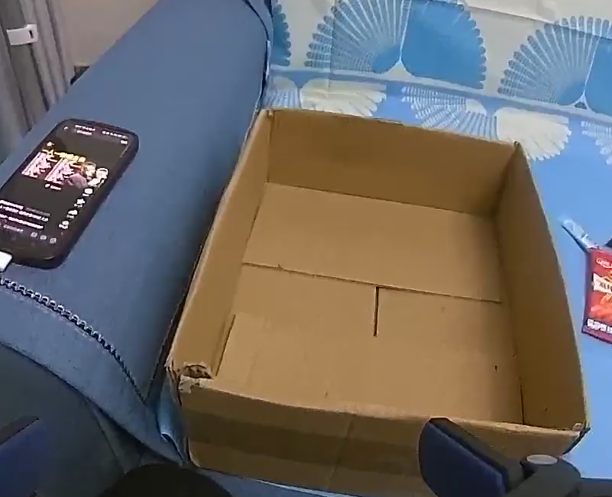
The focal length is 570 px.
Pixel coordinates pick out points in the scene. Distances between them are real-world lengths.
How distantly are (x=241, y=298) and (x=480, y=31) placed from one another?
0.569 metres

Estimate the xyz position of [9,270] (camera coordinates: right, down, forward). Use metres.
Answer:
(-0.205, 0.013, 0.357)

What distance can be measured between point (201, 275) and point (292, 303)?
13.9 cm

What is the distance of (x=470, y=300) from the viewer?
553 millimetres

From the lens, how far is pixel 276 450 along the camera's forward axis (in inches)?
15.53

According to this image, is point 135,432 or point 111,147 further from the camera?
point 111,147

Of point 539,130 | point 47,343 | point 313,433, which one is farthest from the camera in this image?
point 539,130

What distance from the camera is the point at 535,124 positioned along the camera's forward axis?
837mm

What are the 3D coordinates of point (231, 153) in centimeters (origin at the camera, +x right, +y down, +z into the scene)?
(-8.1, -10.6, 62.0)

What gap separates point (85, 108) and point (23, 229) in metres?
0.190

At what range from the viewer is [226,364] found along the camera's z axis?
478 millimetres

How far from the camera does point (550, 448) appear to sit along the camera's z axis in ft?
1.139

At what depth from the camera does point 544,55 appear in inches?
31.63

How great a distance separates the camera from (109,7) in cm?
106.4

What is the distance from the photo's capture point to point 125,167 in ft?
1.506

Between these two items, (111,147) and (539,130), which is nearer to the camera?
(111,147)

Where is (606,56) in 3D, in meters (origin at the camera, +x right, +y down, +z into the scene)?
(0.486, -0.310, 0.784)

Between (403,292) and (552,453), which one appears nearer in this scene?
(552,453)

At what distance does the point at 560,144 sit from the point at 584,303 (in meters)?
0.323

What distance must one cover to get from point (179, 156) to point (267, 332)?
0.182 m

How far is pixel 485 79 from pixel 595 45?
197 mm

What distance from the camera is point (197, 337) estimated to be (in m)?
0.419

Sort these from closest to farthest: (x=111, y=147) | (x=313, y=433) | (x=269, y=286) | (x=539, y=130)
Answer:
(x=313, y=433) < (x=111, y=147) < (x=269, y=286) < (x=539, y=130)
